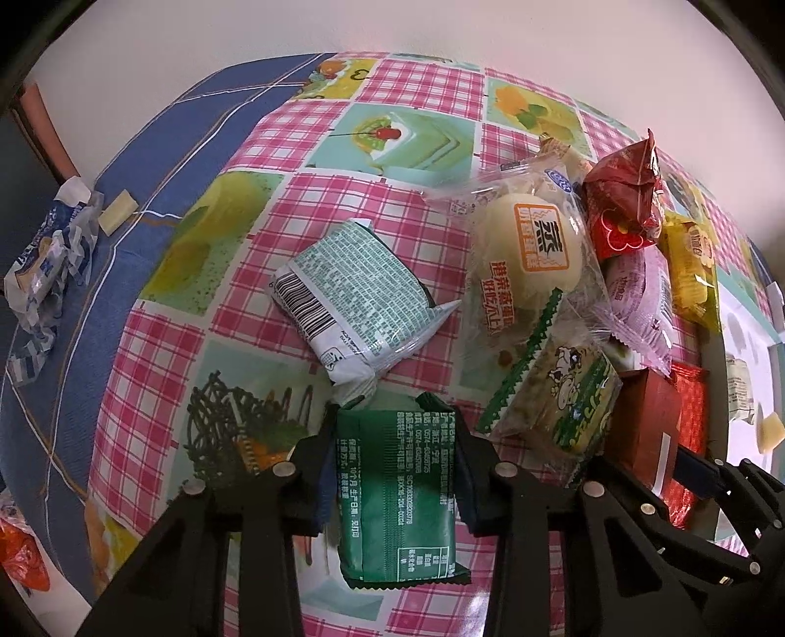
### Which way across the photo must the wrapped bun be dragged so that it reaches the dark green packet @ (398, 500)? Answer right or left.
left

### Relative to the photo, should the pale green packet @ (353, 294) be pushed down or up so it arrives at the dark green packet @ (398, 500)?
down

### Is the pale green packet @ (353, 294) narrow enough to grasp if the fingers open to 8 cm?
yes

